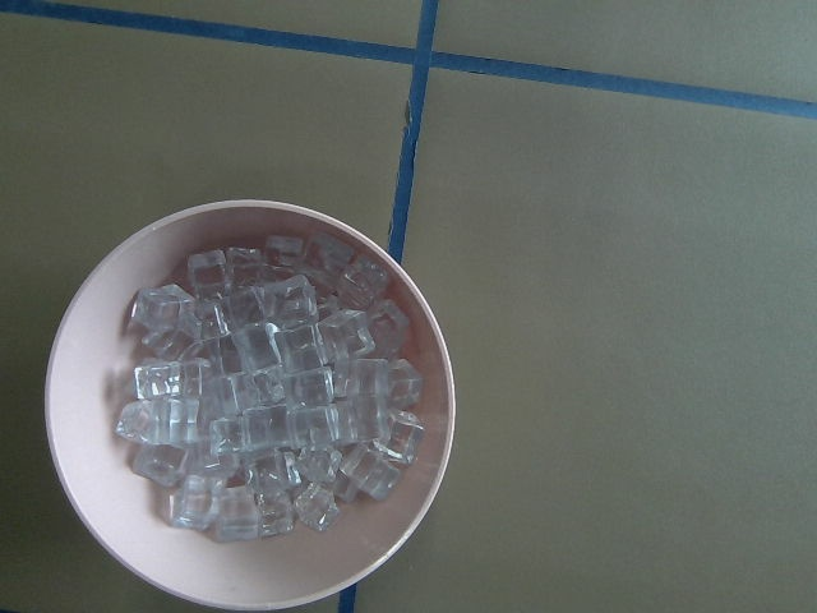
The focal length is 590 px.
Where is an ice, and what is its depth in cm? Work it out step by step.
Location: (315, 507)
Edge pixels: (303, 492), (332, 521)
Size in pixels = sqrt((332 - 303)^2 + (521 - 492)^2) = 41 px
Real size ≈ 2.4 cm
Distance from the camera = focal length * real size / size in pixels = 590 * 2.4 / 41 = 34.5 cm
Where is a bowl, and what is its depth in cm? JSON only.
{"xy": [294, 568], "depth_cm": 32.4}
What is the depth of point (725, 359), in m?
0.384
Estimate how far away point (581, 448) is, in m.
0.387
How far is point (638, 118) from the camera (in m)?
0.380
